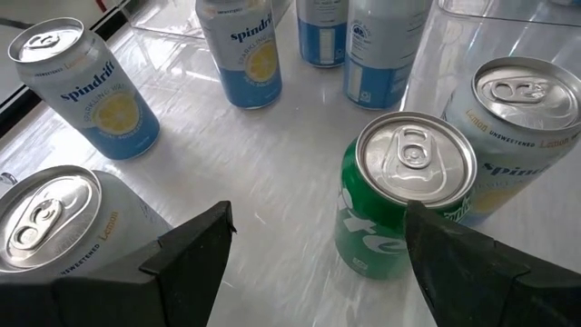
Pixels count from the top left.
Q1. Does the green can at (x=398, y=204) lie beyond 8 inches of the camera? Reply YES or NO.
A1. NO

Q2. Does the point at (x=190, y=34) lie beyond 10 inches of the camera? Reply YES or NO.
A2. YES

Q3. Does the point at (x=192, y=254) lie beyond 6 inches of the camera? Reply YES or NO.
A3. NO

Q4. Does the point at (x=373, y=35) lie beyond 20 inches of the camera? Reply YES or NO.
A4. NO

